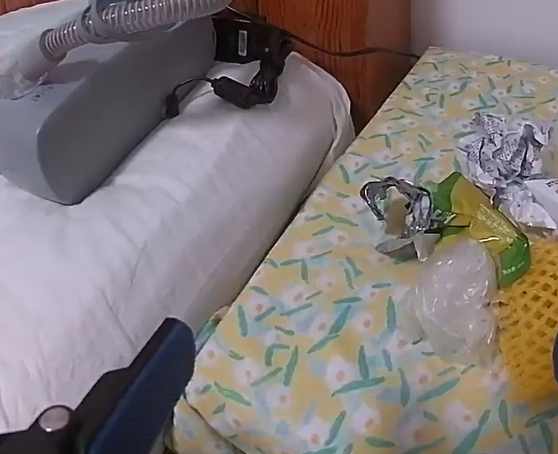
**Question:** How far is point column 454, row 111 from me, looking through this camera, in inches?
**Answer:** Estimated at 16.6 in.

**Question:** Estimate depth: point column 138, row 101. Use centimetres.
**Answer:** 38.3 cm, roughly.

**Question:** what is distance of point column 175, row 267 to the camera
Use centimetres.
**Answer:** Point column 175, row 267 sits about 31.1 cm away.

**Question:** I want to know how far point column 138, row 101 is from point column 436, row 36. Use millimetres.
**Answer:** approx 413 mm

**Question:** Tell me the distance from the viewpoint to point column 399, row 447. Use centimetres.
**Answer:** Maybe 22.4 cm.

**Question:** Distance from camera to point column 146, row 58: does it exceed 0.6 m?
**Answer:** no

